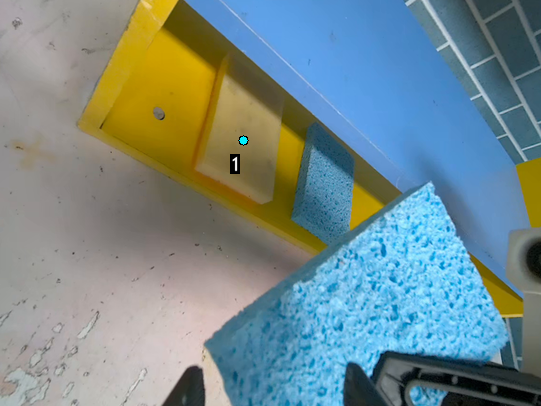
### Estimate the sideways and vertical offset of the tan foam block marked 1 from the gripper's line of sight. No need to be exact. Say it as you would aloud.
Two centimetres left and zero centimetres up

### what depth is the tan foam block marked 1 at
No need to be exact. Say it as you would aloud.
Twenty-seven centimetres

